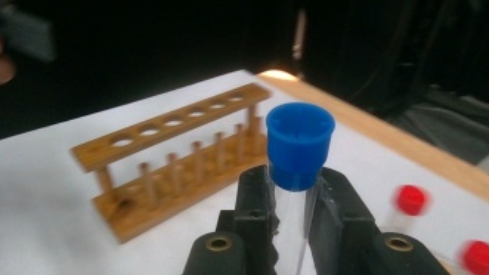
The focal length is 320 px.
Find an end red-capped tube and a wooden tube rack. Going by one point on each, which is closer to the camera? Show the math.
End red-capped tube: at (483, 262), depth ≈ 17.7 cm
Wooden tube rack: at (135, 204), depth ≈ 34.8 cm
Comparison: 17.7 < 34.8
Closer to the camera: end red-capped tube
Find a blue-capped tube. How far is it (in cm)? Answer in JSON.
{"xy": [300, 123], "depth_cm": 6.9}
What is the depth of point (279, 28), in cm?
153.8
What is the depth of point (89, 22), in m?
1.028
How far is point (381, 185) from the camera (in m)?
0.414
